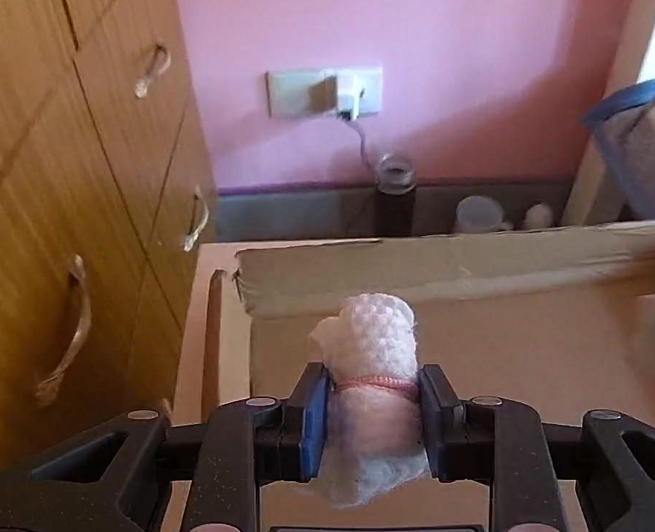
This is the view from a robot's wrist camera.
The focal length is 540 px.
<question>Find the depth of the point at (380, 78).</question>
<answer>Its depth is about 30.7 in.</answer>
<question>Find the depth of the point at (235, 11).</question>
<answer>Its depth is about 26.7 in.</answer>
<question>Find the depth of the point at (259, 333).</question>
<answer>Its depth is about 12.3 in.</answer>
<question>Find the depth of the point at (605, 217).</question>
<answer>Its depth is about 34.1 in.</answer>
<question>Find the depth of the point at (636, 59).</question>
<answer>Its depth is about 26.0 in.</answer>
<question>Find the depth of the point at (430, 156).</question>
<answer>Its depth is about 35.6 in.</answer>
